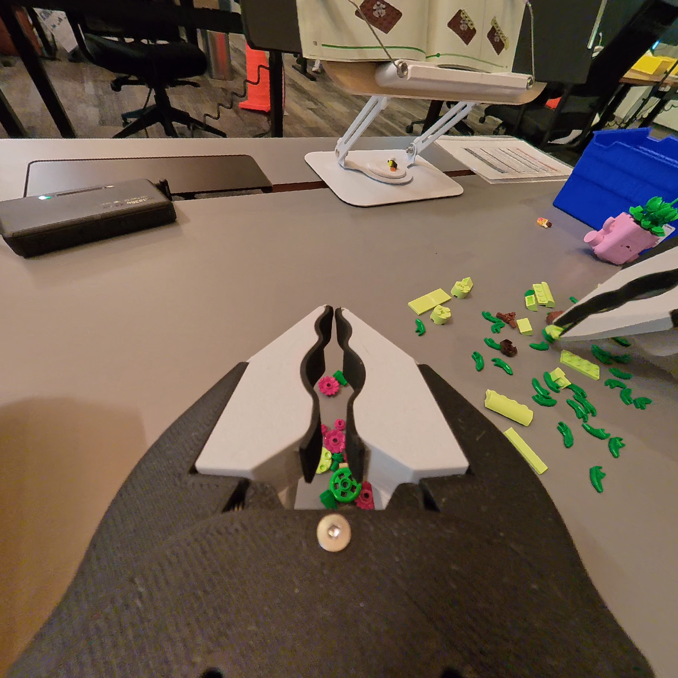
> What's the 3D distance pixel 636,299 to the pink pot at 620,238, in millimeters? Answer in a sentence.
It's about 192 mm.
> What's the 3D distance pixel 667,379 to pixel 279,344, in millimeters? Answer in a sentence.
It's about 373 mm.
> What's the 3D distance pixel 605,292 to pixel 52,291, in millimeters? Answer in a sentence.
It's about 446 mm.
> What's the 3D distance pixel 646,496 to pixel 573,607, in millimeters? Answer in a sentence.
It's about 240 mm.
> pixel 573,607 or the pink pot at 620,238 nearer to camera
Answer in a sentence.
Pixel 573,607 is closest.
